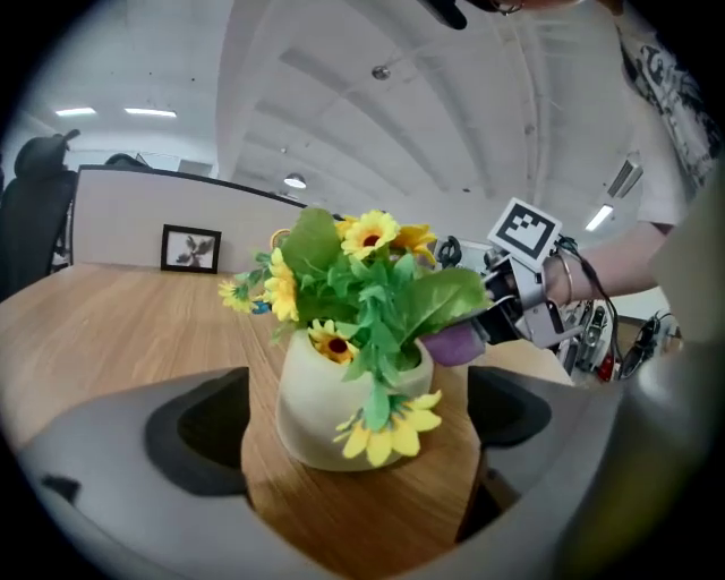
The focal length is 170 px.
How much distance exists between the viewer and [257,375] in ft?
0.441

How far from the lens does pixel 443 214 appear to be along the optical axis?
4901 mm

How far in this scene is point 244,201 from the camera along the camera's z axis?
0.387 metres

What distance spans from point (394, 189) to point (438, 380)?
20.406ft

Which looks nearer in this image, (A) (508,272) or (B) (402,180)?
(A) (508,272)

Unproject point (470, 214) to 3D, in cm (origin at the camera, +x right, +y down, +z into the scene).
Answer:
(322.9, -219.1, 440.5)

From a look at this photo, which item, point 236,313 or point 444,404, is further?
point 236,313

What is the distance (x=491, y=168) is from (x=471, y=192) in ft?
4.179

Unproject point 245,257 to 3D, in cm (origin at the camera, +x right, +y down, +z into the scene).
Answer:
(-34.6, -8.8, 44.0)

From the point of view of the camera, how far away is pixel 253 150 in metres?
3.463

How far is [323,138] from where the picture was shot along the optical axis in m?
3.220

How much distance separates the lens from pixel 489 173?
297.5cm

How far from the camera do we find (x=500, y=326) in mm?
178

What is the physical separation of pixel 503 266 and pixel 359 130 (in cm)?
430.0

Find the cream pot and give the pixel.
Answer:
(307,409)

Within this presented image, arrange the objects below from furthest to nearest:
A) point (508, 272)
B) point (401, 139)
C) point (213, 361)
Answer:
point (401, 139) → point (508, 272) → point (213, 361)

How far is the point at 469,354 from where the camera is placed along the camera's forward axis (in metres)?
0.184

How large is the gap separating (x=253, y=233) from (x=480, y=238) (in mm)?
5708
